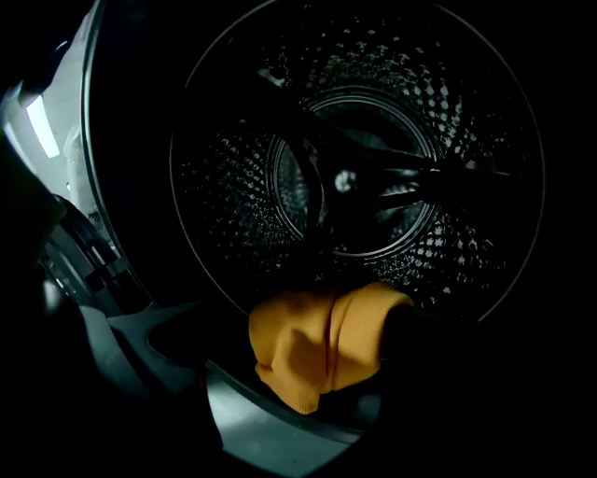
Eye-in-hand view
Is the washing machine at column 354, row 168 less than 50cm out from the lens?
yes
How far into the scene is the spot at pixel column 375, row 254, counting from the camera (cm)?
42.6cm
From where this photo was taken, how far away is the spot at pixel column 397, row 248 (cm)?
38.2cm
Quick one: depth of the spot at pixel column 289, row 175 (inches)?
17.9in
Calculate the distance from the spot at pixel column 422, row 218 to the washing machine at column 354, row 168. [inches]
9.7in
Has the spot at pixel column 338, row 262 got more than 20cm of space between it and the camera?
yes
